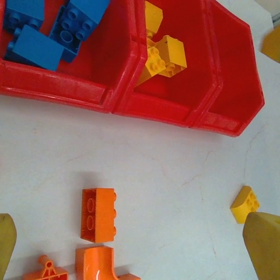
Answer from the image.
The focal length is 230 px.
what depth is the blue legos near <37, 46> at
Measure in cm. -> The blue legos near <37, 46> sits about 19.8cm away.
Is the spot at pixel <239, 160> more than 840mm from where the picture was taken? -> no
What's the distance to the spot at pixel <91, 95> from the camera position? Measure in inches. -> The depth is 8.5in.
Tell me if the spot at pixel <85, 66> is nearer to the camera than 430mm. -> yes
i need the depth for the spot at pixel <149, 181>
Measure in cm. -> Close to 28.8cm.
